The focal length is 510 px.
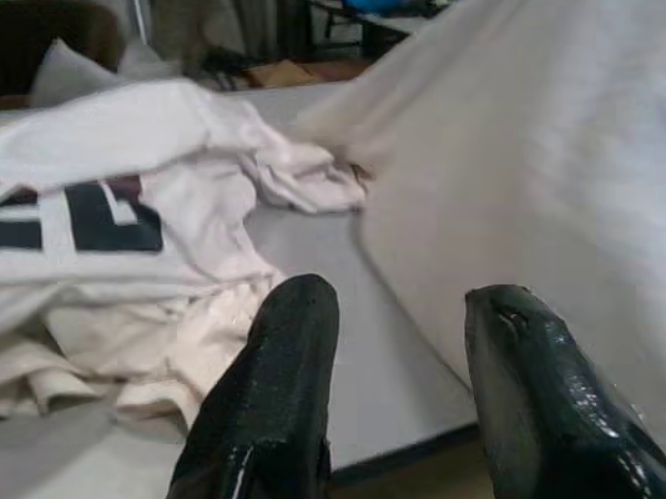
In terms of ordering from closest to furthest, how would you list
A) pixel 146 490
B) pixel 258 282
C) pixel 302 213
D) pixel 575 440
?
pixel 575 440
pixel 146 490
pixel 258 282
pixel 302 213

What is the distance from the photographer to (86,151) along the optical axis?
1.193 feet

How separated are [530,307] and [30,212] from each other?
29.9 cm

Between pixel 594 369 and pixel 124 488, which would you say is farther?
pixel 124 488

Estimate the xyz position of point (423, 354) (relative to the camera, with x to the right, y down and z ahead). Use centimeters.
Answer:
(5.5, 6.5, 30.9)

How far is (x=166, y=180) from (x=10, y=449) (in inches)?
7.66

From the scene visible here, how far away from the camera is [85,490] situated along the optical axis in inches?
9.54

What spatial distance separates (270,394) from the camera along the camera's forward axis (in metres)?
0.064

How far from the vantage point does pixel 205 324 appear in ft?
0.939

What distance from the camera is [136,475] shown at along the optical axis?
24.6 cm

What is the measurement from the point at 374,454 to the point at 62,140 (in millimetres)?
302

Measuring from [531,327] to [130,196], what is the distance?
0.321 metres

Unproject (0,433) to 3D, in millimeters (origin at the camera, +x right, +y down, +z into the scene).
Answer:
(-172, 96, 271)

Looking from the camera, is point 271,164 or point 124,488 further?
point 271,164

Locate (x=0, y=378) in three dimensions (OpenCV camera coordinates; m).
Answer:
(-0.166, 0.065, 0.262)

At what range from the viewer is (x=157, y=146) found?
1.284 ft

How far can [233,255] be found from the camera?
0.352 metres

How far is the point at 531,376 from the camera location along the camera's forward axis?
6.6 cm

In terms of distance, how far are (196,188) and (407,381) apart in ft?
0.697

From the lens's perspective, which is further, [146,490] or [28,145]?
[28,145]

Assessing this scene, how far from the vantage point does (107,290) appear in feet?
0.912

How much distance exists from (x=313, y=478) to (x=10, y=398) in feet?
0.887

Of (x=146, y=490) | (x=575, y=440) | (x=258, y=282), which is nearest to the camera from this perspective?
(x=575, y=440)
